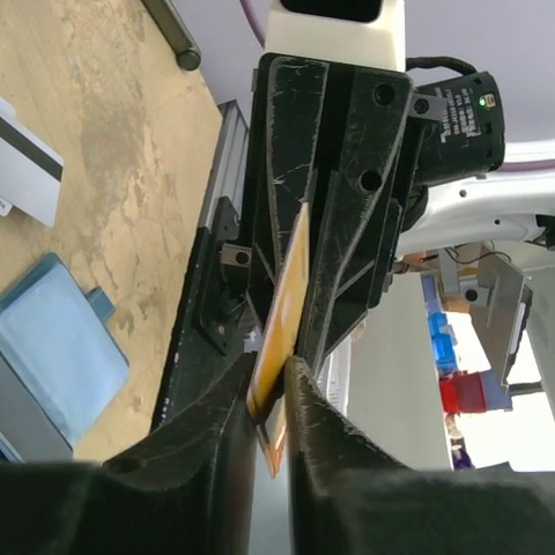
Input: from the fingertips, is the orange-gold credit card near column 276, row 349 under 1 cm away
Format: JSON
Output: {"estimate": false}
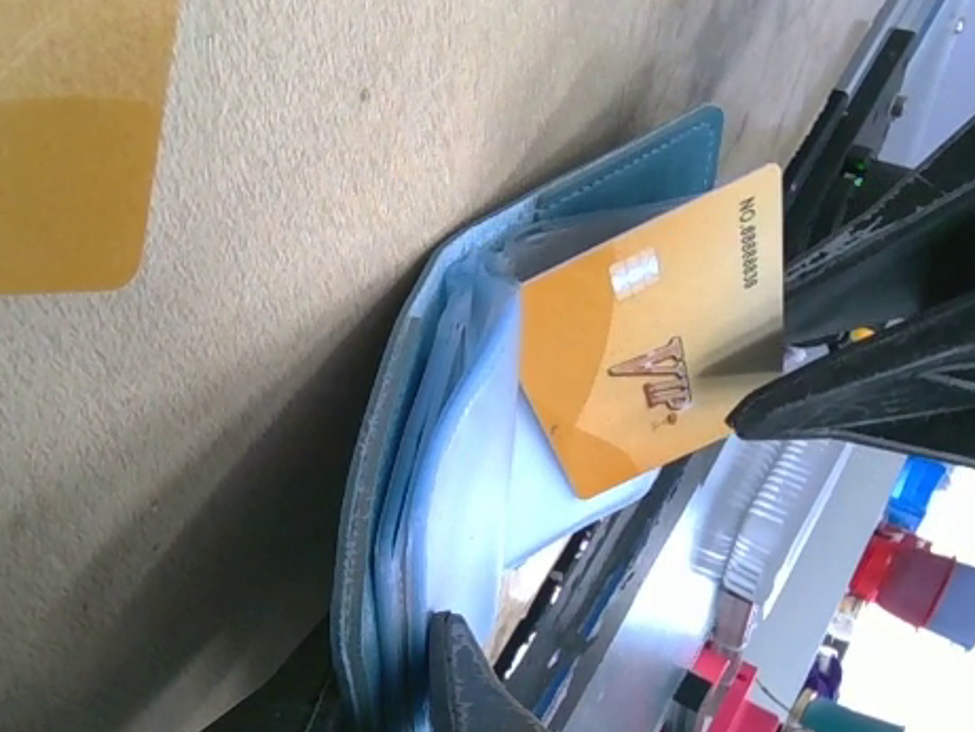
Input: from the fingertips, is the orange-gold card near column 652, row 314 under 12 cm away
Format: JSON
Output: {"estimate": true}
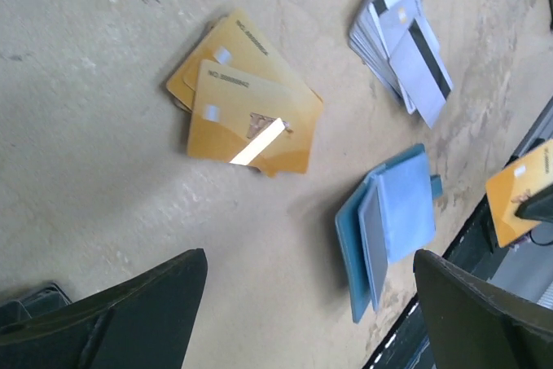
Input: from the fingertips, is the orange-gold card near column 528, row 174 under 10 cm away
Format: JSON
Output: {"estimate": false}
